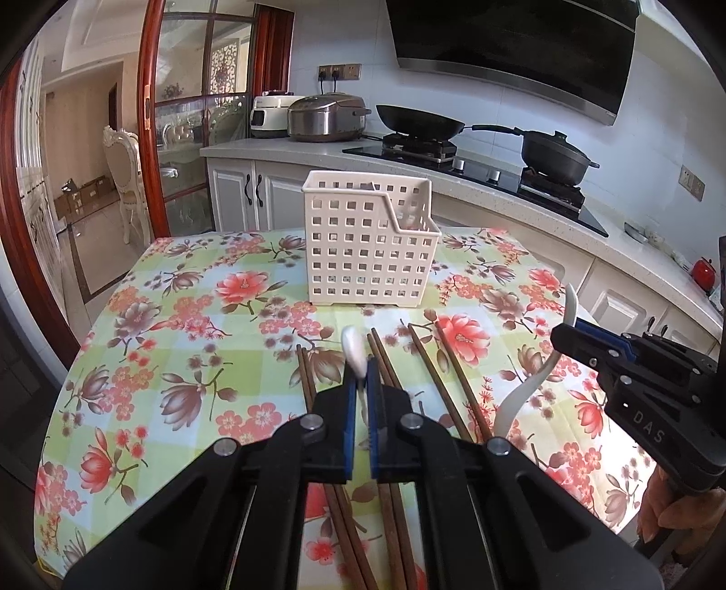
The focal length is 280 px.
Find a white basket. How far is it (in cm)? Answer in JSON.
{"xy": [361, 253], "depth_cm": 30.3}
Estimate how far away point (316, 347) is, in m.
0.291
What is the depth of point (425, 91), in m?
0.958
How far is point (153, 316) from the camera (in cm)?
29.8
